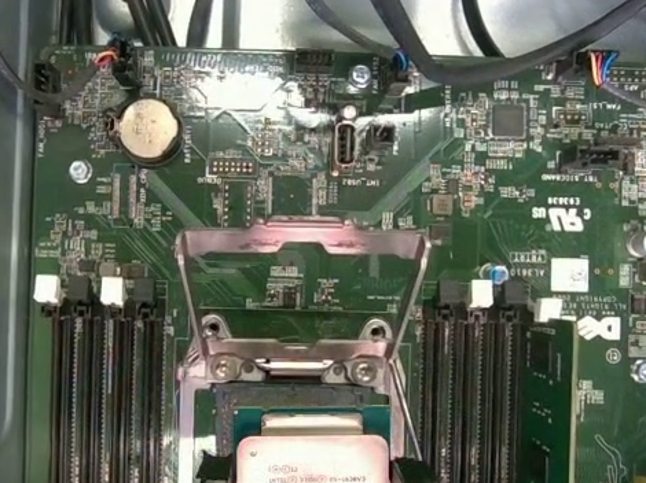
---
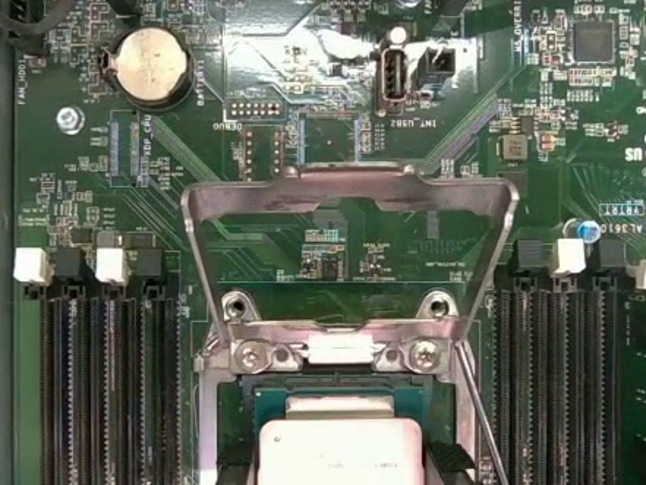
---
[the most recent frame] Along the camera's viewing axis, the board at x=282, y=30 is 16 centimeters out.
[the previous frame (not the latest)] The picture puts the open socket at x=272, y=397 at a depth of 16 centimeters.
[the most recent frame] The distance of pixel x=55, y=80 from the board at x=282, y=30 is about 7 centimeters.
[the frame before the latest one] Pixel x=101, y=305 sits 17 centimeters from the camera.
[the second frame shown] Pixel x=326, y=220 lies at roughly 16 centimeters from the camera.
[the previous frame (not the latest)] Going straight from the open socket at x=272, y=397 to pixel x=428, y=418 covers 6 centimeters.
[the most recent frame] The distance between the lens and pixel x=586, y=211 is 16 centimeters.
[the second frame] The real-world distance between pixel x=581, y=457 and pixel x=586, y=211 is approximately 7 centimeters.
